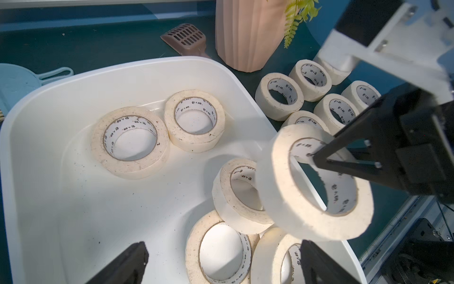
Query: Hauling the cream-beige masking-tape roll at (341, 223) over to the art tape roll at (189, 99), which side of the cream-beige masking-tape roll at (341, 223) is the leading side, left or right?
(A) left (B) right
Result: (A) left
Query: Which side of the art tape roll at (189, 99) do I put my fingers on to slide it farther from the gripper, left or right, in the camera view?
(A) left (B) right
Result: (B) right
